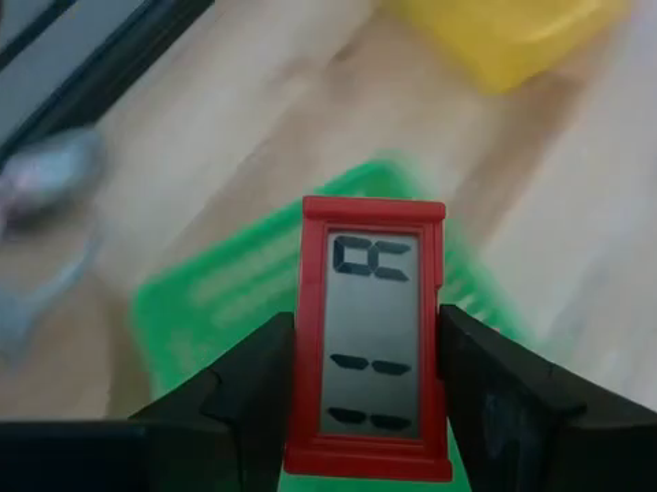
Query: how big is the grey display at (371, 279) lengthwise
Use centimeters. Digits only.
Result: 4.2
Query: Can I get the width of the grey display at (371, 279)? Use centimeters. Digits only.
Result: 2.0
